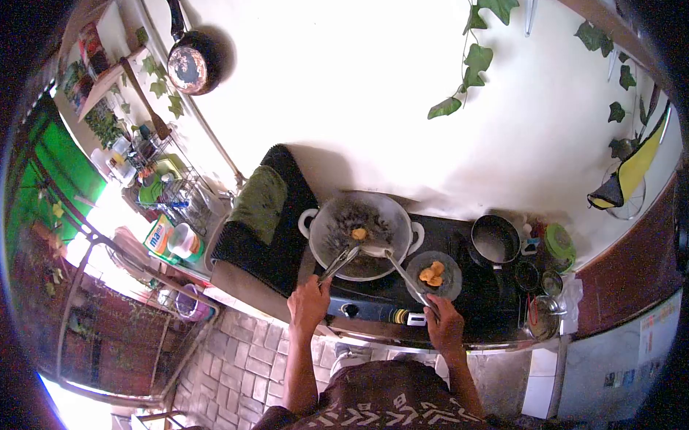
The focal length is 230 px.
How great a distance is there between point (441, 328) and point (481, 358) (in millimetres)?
1203

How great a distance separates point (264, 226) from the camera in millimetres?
575

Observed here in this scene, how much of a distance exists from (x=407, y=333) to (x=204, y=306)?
1.526 m

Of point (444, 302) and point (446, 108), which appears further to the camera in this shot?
point (444, 302)

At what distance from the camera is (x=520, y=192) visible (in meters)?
0.615

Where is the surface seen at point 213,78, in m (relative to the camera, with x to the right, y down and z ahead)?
(-0.328, -0.345, 0.416)

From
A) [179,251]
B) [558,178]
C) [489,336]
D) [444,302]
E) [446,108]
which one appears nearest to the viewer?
[446,108]

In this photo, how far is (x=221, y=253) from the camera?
0.470 meters

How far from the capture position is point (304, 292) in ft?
1.546

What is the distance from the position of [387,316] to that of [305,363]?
0.340 metres

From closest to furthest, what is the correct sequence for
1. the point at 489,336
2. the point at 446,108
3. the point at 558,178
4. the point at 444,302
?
the point at 446,108 < the point at 444,302 < the point at 558,178 < the point at 489,336

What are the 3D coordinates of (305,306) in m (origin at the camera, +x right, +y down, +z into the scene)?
(-0.082, 0.192, 0.443)

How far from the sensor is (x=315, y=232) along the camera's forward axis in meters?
0.737

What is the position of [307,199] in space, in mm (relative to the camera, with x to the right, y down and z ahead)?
(-123, -52, 739)

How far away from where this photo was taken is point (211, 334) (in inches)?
56.94

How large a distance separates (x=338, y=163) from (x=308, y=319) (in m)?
0.507

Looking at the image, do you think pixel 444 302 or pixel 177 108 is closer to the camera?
pixel 444 302

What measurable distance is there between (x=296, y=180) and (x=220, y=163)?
0.476m

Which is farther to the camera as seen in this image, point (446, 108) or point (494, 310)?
point (494, 310)

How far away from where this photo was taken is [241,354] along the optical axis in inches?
53.13

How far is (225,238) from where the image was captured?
0.486m

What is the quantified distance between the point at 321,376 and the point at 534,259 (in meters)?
1.352

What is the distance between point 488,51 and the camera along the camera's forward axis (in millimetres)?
222
